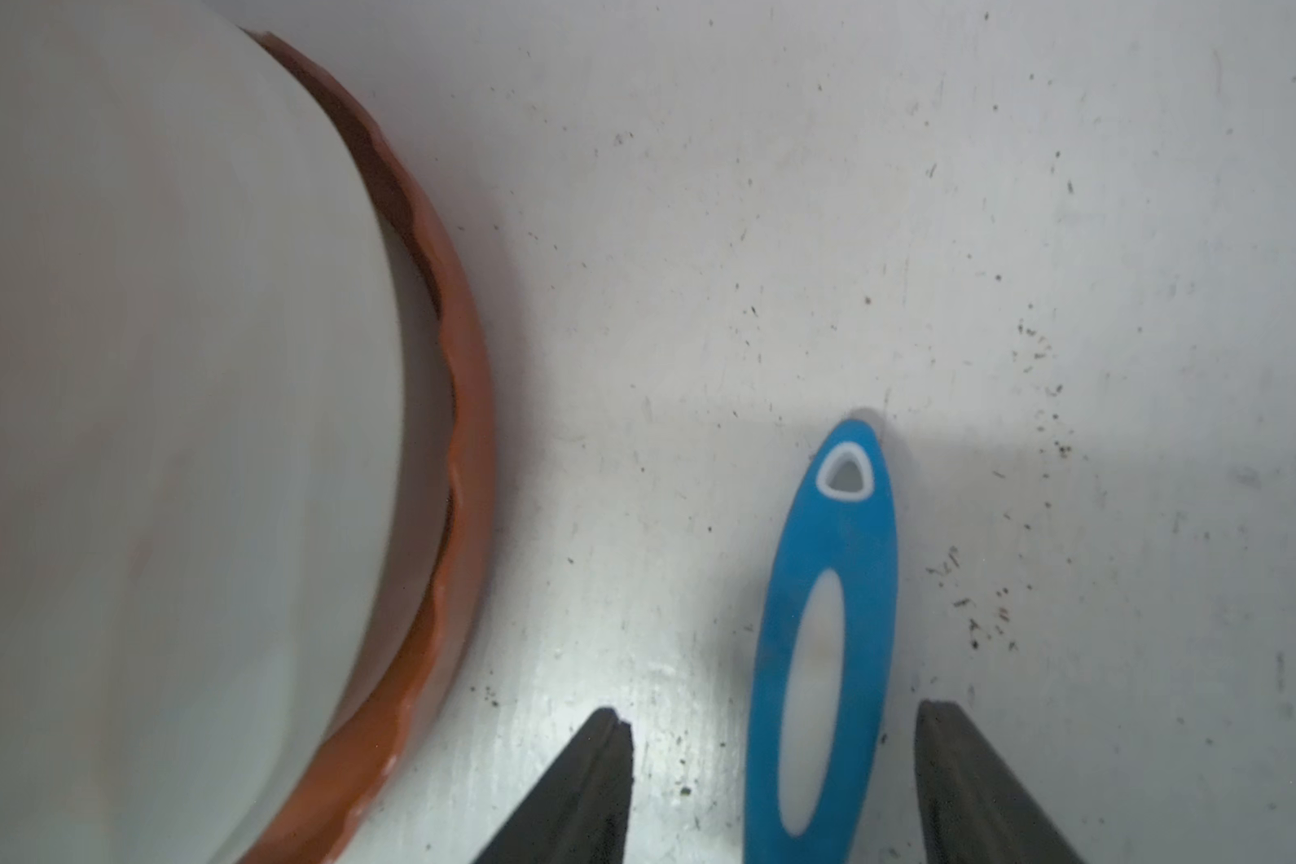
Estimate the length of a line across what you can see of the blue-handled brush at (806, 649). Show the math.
Real span ≈ 2.7 cm
Edge pixels: (758, 642), (889, 662)
Span in pixels = √((889 - 758)² + (662 - 642)²) = 133 px
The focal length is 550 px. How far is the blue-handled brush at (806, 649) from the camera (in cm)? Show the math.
Distance from the camera = focal length · real span / span in pixels = 550 · 2.7 / 133 = 11.2 cm
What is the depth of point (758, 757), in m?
0.11
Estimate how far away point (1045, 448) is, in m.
0.12
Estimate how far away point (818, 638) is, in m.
0.11
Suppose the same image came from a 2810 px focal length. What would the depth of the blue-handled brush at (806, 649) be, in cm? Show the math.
Distance from the camera = focal length · real span / span in pixels = 2810 · 2.7 / 133 = 57.0 cm
